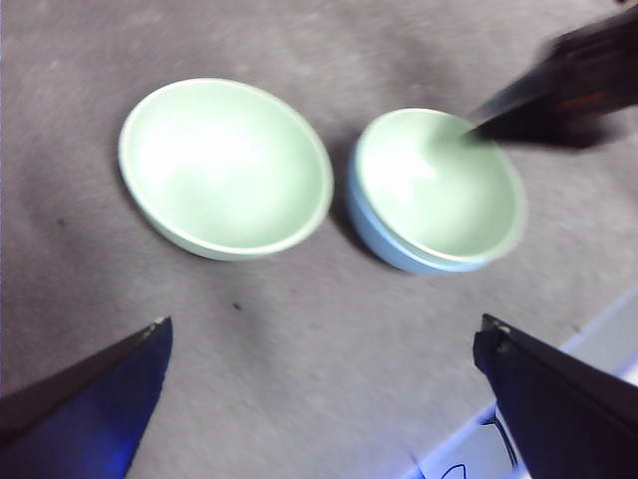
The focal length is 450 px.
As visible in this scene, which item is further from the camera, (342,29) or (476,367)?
(342,29)

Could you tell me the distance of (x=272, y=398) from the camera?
11.72 inches

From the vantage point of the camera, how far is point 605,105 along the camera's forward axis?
29.1 cm

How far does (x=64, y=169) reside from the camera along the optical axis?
31.4 cm

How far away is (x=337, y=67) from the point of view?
1.551 ft

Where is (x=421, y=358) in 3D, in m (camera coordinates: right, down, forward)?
(0.074, 0.093, 0.354)

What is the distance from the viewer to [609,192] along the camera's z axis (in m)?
0.562

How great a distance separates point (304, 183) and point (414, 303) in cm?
13.6

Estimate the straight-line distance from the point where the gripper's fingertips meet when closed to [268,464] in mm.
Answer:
188

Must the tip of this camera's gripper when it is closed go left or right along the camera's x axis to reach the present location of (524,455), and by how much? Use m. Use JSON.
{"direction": "right", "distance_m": 0.034}

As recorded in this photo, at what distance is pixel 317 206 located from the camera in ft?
1.048

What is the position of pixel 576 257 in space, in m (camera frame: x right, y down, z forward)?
(0.264, 0.019, 0.480)

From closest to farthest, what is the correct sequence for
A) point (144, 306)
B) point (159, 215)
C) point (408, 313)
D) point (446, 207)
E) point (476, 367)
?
point (476, 367), point (159, 215), point (144, 306), point (408, 313), point (446, 207)

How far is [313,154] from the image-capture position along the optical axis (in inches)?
13.52

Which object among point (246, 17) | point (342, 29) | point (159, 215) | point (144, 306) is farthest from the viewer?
point (342, 29)

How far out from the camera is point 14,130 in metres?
0.313

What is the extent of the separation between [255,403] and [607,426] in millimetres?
260

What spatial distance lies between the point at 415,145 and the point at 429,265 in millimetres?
131

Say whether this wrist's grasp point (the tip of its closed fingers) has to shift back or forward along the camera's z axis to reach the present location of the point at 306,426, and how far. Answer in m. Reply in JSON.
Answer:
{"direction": "forward", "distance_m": 0.166}

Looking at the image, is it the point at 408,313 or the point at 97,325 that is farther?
the point at 408,313

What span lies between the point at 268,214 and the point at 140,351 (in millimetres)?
256

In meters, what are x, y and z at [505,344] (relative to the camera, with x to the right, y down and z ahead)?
(0.038, 0.022, 0.097)

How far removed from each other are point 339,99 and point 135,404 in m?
0.407

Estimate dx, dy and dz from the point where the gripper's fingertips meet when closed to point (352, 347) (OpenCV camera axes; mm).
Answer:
(20, 53, 204)

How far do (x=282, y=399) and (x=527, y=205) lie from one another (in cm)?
34.3

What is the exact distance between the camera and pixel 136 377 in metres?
0.089

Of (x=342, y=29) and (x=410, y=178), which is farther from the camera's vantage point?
(x=342, y=29)
